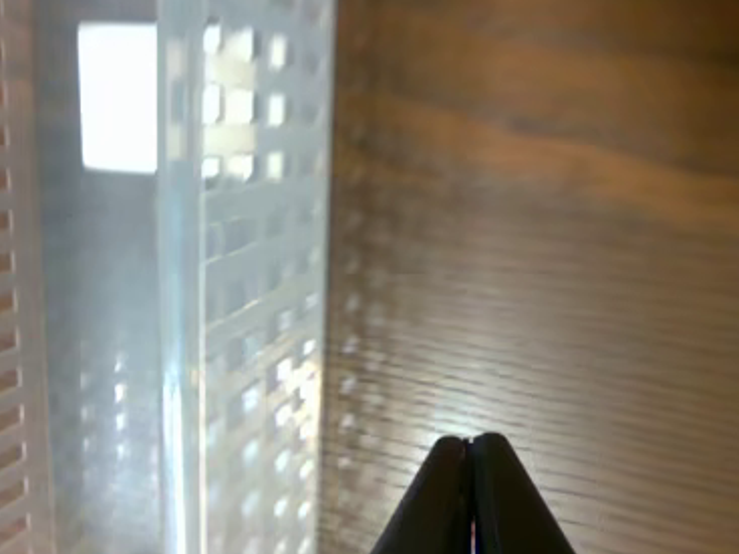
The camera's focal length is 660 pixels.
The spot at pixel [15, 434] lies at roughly 25.7 cm from the camera.
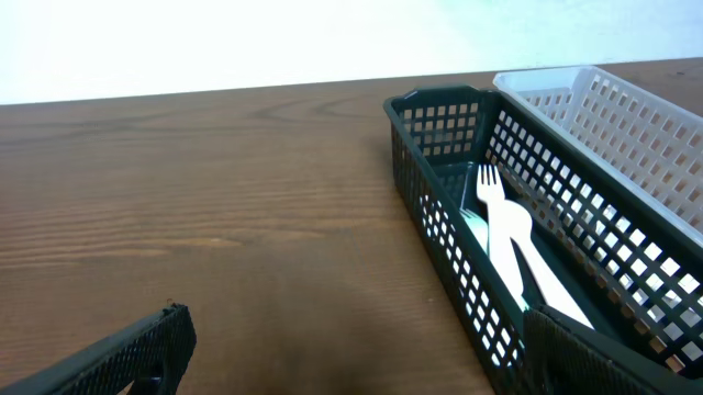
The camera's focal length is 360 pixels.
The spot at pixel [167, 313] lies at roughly 8.8 cm from the camera.
